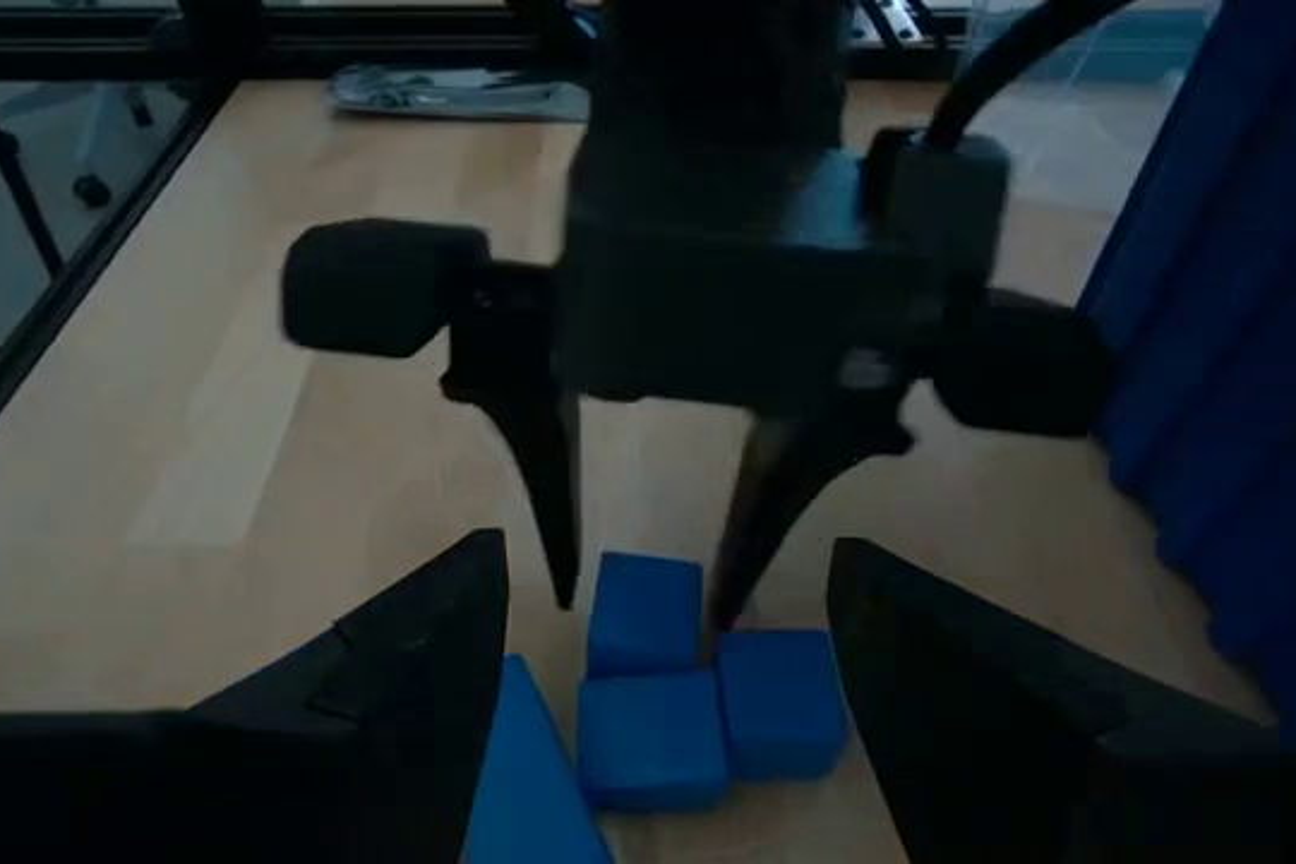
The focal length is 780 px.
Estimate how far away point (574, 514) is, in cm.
21.2
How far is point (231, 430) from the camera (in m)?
0.304
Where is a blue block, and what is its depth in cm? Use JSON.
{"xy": [649, 718], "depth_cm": 20.3}
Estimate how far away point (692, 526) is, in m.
0.272
